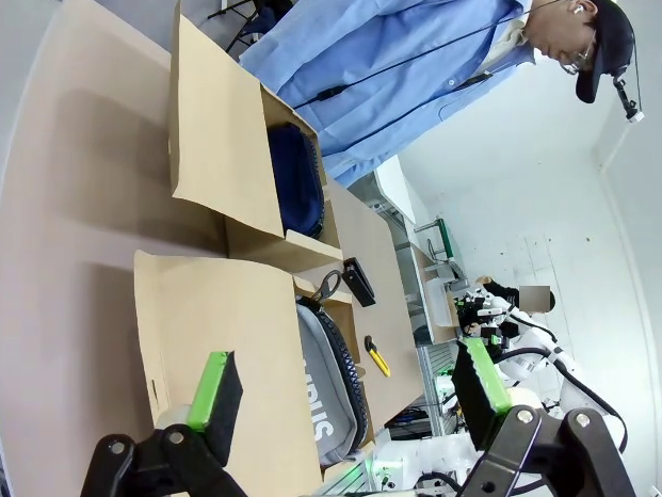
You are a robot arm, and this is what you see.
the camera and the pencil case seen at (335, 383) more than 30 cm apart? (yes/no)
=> yes
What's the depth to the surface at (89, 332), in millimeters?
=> 276 mm
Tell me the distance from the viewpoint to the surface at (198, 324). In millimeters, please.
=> 315 mm
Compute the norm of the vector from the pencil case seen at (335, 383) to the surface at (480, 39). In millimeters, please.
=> 672 mm
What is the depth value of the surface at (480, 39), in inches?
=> 25.4 in
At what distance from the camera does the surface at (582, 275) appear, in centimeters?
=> 306.9 cm
